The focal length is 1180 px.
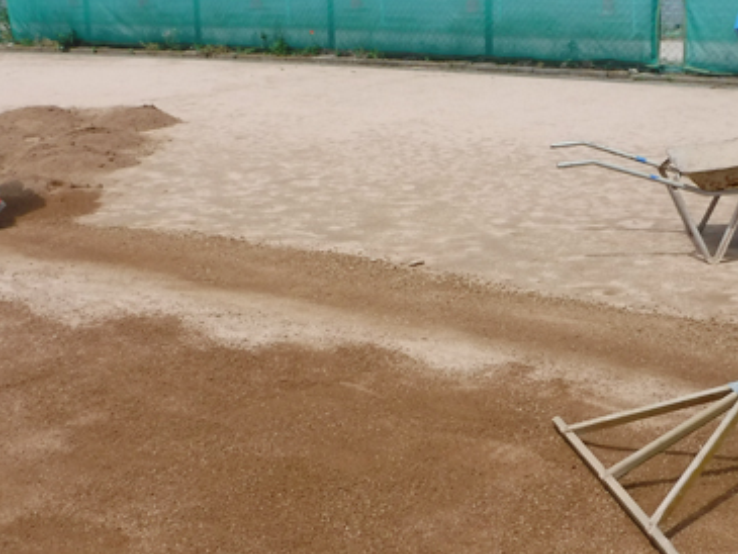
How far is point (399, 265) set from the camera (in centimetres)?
657

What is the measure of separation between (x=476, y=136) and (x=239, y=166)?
7.38 ft

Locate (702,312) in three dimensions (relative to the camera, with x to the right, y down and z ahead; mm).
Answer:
(1614, 172, 5634)

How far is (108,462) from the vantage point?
168 inches

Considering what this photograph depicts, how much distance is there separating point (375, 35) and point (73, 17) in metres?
5.98

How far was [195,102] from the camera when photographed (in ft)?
43.0

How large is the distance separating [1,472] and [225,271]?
2516mm

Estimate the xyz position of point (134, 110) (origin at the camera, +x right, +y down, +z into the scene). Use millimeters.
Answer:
(-2260, -1613, 11479)

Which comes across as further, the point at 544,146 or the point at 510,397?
the point at 544,146

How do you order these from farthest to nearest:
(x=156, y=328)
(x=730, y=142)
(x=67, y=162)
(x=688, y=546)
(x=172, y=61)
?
(x=172, y=61) → (x=67, y=162) → (x=730, y=142) → (x=156, y=328) → (x=688, y=546)

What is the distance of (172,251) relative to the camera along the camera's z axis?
706cm

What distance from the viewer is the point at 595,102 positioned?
12.3 metres

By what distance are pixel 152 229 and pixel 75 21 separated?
43.1 feet

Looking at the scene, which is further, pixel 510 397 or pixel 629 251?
pixel 629 251

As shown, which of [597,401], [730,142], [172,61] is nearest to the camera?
[597,401]

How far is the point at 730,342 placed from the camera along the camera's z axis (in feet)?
17.0

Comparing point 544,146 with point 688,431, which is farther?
point 544,146

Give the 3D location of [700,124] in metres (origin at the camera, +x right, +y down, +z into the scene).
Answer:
(3.07, -1.42, 10.77)

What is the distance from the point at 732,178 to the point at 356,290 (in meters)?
2.13

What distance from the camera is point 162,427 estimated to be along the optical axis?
14.8ft

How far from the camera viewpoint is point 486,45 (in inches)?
608

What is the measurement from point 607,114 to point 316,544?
28.1ft

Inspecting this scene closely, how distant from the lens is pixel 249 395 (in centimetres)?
477
